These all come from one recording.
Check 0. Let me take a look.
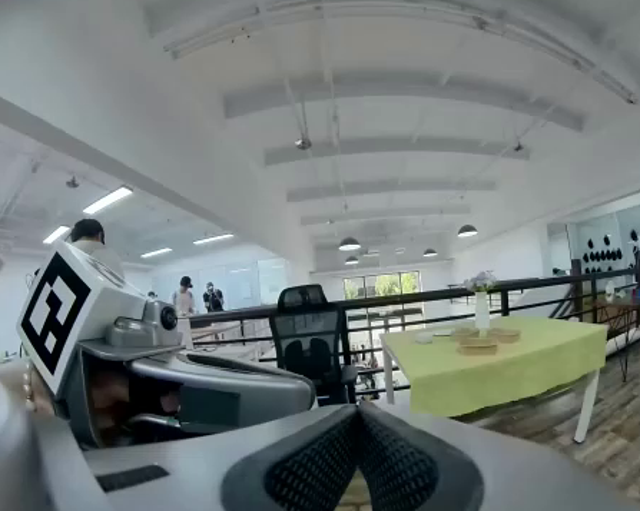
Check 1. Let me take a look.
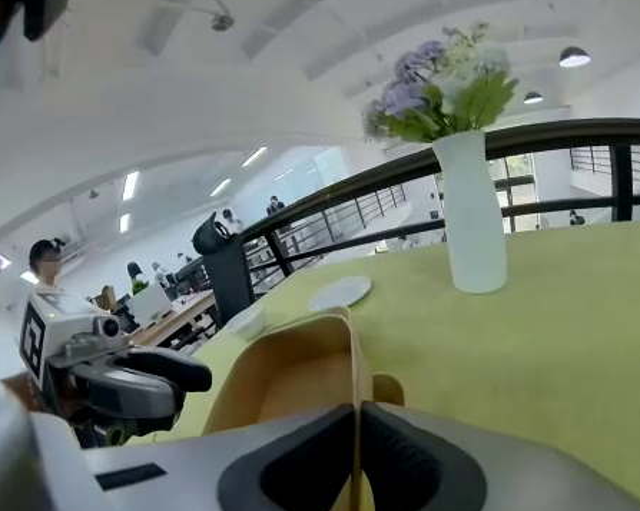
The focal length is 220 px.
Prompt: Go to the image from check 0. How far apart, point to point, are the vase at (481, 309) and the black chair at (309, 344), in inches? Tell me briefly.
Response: Best guess: 45.4in.

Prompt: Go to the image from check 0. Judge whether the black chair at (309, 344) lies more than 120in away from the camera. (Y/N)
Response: N

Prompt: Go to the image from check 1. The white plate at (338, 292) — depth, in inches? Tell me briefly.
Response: Roughly 19.2in.

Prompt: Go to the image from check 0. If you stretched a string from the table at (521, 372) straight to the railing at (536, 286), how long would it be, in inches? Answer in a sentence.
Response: My estimate is 57.1in.

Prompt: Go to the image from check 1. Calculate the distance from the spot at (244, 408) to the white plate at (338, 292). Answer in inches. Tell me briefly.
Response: About 14.2in, straight-line.

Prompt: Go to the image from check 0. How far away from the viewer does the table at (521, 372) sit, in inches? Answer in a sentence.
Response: I'd say 21.0in.

